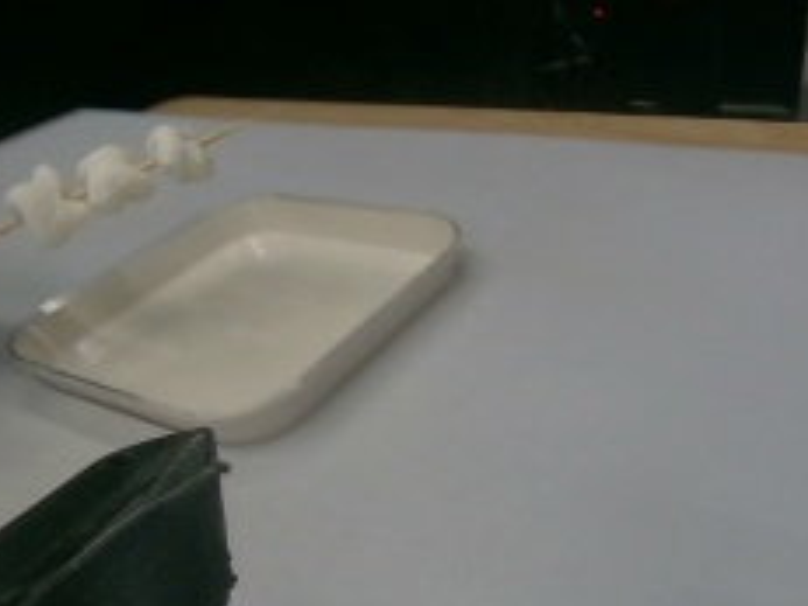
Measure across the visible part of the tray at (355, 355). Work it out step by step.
Actual size ≈ 15.6 cm
Edges: (102, 405), (420, 214)
Size in the image = sqrt((420 - 102)^2 + (405 - 214)^2) = 371 px
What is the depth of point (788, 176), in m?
0.372
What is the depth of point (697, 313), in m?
0.289
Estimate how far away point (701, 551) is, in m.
0.202
